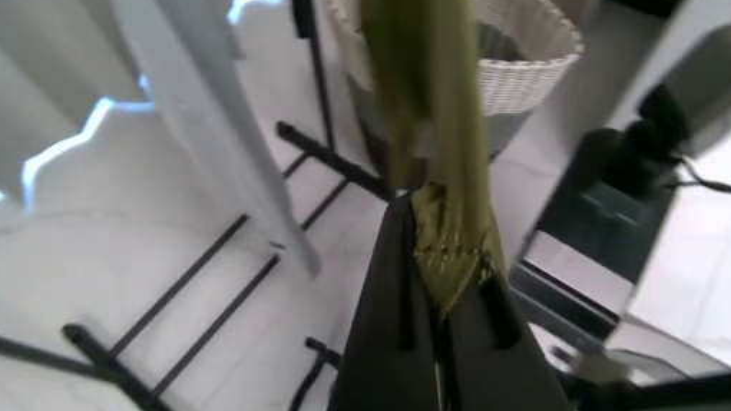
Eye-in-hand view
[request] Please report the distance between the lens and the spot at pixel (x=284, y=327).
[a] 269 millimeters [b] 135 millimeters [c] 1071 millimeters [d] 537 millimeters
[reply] c
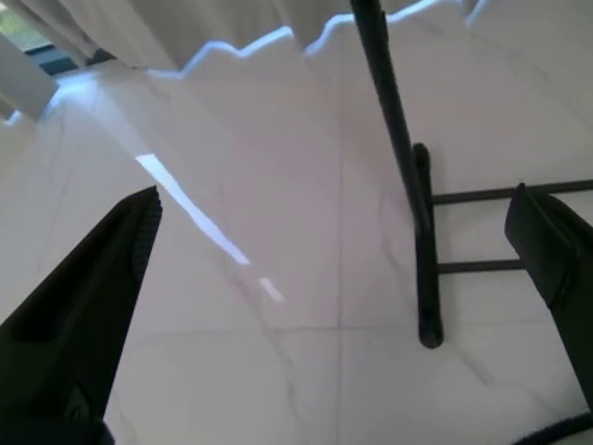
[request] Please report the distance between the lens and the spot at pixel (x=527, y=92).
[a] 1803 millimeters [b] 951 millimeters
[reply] b
